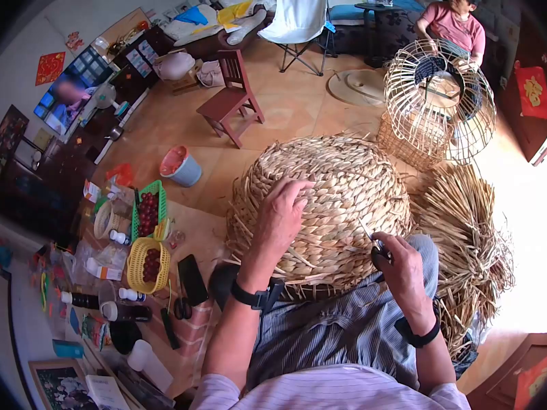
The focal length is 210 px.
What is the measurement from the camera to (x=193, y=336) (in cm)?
54.1

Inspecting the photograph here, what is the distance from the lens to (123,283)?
0.705 meters

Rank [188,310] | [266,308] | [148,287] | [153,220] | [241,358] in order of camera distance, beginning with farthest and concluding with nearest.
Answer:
[153,220] > [148,287] > [188,310] > [266,308] > [241,358]

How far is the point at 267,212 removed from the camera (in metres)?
0.343

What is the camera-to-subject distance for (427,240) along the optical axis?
1.377 ft

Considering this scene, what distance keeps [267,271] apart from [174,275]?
0.461 meters

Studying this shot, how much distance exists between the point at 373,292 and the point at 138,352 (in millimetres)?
774

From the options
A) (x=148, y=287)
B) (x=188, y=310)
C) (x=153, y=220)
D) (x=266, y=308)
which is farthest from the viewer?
(x=153, y=220)

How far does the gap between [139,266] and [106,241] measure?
1.428 ft

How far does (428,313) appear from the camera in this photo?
260 mm

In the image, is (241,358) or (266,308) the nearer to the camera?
(241,358)

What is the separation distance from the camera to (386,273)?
0.330m

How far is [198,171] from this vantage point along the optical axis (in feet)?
4.284

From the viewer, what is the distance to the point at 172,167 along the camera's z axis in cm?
122.4

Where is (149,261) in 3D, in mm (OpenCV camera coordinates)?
(-470, 213, 673)

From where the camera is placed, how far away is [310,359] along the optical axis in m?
0.335

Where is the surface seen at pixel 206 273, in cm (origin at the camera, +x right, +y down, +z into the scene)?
(-21.0, 21.3, 60.5)

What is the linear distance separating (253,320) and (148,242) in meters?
0.584

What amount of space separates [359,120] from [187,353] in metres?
1.443

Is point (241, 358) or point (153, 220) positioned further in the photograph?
point (153, 220)

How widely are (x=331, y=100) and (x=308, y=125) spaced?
280 millimetres

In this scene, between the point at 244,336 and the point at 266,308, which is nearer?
the point at 244,336

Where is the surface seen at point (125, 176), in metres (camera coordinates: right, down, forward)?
(-1.448, -0.293, 1.675)
